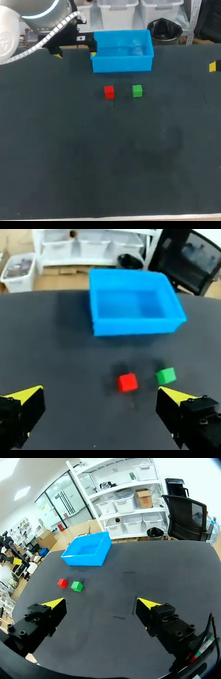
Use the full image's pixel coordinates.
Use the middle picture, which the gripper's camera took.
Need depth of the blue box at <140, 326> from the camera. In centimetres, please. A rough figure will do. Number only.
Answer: 34
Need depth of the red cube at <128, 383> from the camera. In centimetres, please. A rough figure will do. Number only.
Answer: 29
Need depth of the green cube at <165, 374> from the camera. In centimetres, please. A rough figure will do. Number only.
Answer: 31
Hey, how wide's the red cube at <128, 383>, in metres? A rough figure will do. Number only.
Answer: 0.04
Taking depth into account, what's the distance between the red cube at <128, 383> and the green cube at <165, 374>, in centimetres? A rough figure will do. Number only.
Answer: 9
